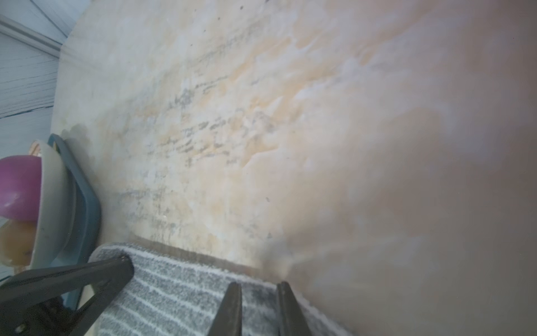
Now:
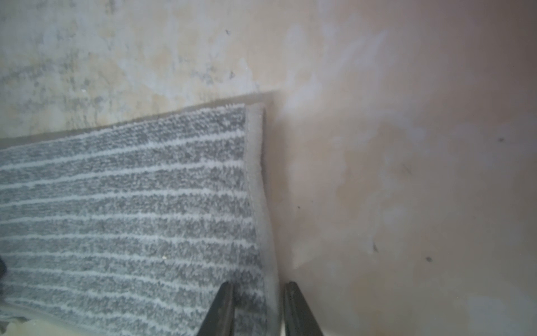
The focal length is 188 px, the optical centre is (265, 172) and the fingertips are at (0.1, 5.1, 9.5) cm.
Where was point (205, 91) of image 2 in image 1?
[247, 242]
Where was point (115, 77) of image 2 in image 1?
[185, 212]
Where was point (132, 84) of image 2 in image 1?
[195, 221]
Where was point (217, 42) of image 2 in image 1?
[259, 205]
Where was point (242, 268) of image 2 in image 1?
out of view
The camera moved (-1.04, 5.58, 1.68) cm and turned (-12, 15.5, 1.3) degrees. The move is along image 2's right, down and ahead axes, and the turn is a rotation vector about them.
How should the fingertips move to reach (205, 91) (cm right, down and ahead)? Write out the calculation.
In image 1: (247, 242)
Lens distortion: small, but non-square pixels can throw off triangulation
Depth by eye ≈ 9.8 cm
Right of the camera ≈ -3.1 cm
Down from the camera ≈ -3.9 cm
Offset = (right, down, depth) - fingertips = (-3.1, -3.9, 9.8) - (0.1, 5.1, 9.5) = (-3.2, -9.0, 0.3) cm
Is that point where the fingertips would close? no
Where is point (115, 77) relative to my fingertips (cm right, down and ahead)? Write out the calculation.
In image 1: (185, 212)
Lens distortion: small, but non-square pixels can throw off triangulation
Depth by eye ≈ 11.5 cm
Right of the camera ≈ -9.2 cm
Down from the camera ≈ -5.4 cm
Offset = (right, down, depth) - fingertips = (-9.2, -5.4, 11.5) - (0.1, 5.1, 9.5) = (-9.3, -10.5, 2.0) cm
Is that point where the fingertips would close? no
